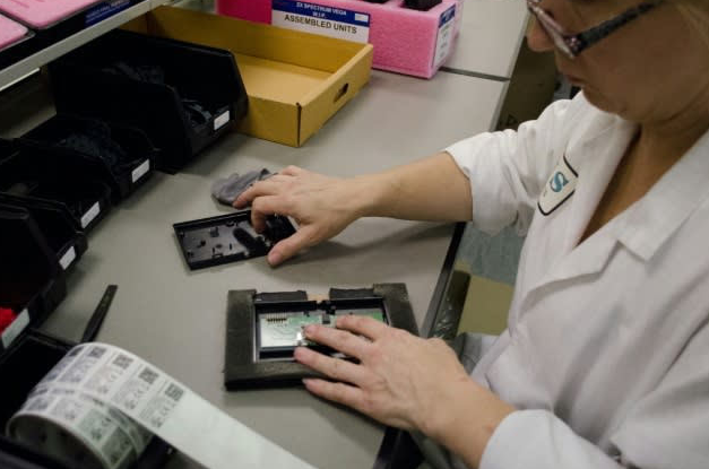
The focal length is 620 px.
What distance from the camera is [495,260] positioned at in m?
2.23

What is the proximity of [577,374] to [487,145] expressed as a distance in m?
0.43

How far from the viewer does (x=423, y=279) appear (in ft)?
2.85

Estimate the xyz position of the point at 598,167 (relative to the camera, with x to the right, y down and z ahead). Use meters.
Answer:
(0.30, -0.08, 0.78)

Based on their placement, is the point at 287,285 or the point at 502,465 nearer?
the point at 502,465

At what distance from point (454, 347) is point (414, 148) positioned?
370 millimetres

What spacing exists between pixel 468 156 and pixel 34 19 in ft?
2.19

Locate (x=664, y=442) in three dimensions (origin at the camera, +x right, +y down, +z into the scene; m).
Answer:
(0.28, 0.19, 0.58)

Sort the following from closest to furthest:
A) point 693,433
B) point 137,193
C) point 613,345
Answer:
point 693,433 → point 613,345 → point 137,193

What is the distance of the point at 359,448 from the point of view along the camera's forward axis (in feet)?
2.13

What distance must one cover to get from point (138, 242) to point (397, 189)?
0.40 meters

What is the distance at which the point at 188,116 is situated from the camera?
40.1 inches

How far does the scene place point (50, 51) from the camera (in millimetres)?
861

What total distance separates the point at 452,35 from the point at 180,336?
109cm

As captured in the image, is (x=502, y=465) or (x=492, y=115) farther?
(x=492, y=115)

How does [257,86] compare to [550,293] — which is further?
[257,86]

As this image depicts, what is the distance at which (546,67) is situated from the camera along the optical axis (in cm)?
244

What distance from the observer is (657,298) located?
62 centimetres

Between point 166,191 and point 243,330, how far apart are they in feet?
1.20

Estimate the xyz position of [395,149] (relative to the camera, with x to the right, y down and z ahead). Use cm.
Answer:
(8, -16, 115)

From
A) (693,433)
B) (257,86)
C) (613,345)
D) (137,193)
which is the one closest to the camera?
(693,433)

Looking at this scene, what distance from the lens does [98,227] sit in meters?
0.91

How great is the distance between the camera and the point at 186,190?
3.32 ft
